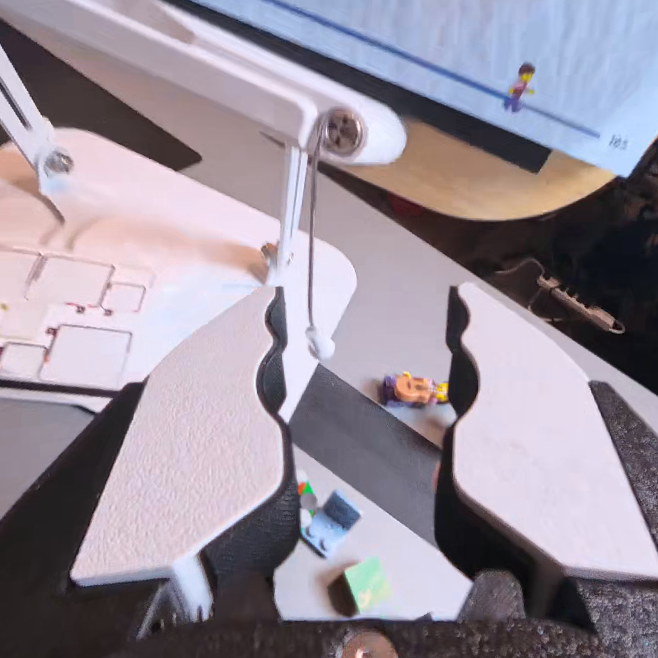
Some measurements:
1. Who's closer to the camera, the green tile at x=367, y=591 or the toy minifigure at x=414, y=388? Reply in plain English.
Weighing the green tile at x=367, y=591 against the toy minifigure at x=414, y=388 for camera distance, the nearer is the green tile.
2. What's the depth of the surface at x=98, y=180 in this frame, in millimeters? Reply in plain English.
The estimated depth of the surface at x=98, y=180 from the camera is 306 mm.
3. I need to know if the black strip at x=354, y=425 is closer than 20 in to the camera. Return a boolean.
true
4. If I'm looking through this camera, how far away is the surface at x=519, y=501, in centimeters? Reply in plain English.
The surface at x=519, y=501 has a depth from the camera of 6.8 cm.
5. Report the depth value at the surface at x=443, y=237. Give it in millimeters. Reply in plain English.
The surface at x=443, y=237 lies at roughly 1667 mm from the camera.
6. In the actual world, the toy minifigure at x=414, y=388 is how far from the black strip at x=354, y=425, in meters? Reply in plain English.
Taking depth into account, the toy minifigure at x=414, y=388 and the black strip at x=354, y=425 are 0.037 m apart.
